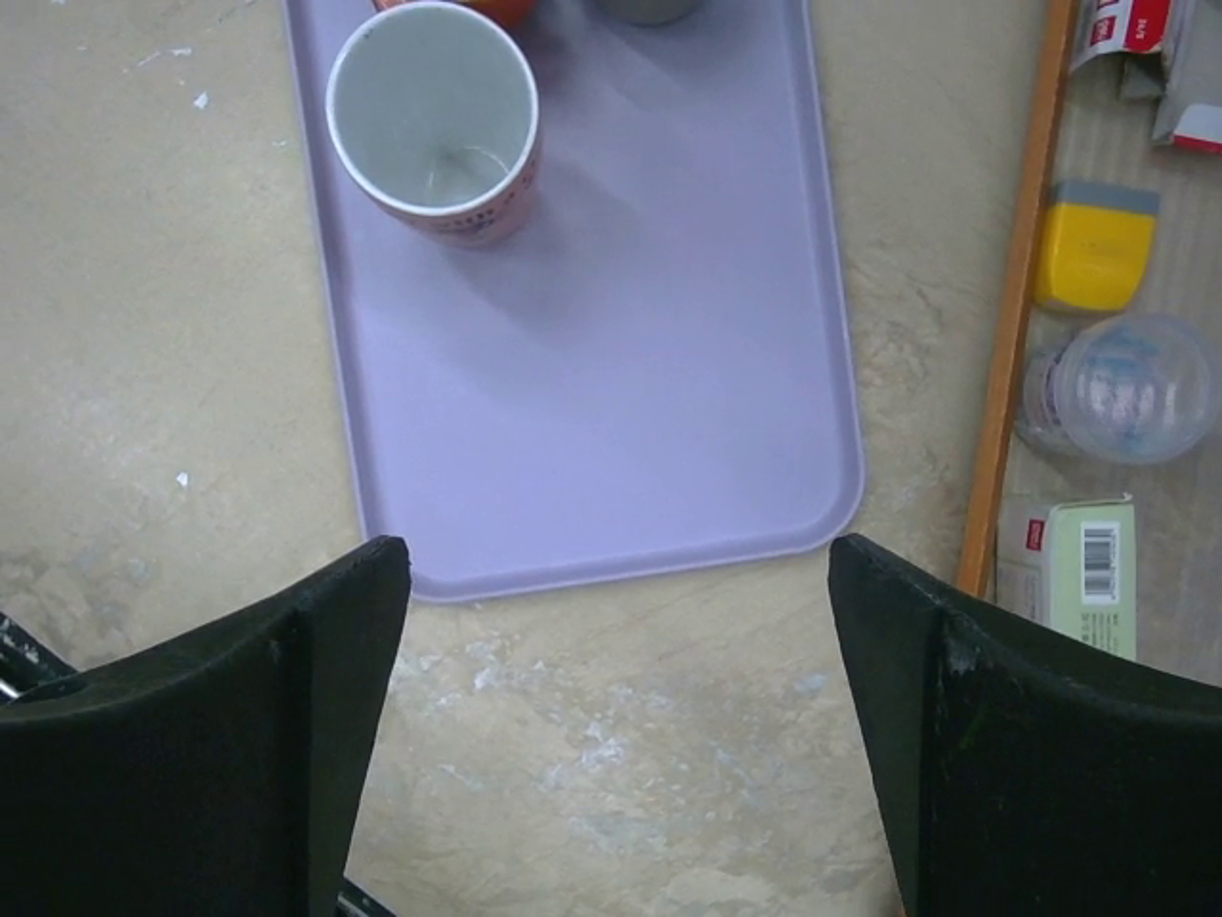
Tell me the width of the yellow block at (1093,251) in the real world.
[a] 1.8 inches
[b] 0.7 inches
[c] 1.1 inches
[d] 0.4 inches
a

From this vantage point, how far off is the yellow block at (1093,251)?
[a] 18.2 inches
[b] 12.5 inches
b

What's the as-the-crow-flies distance from the pinkish-red cup at (434,115) to the yellow block at (1093,251)?
[a] 6.1 inches
[b] 11.1 inches
b

Can you tell how far the box at (1079,554) is from the camera?
[a] 11.5 inches
[b] 29.8 inches
[c] 18.5 inches
[d] 7.1 inches
a

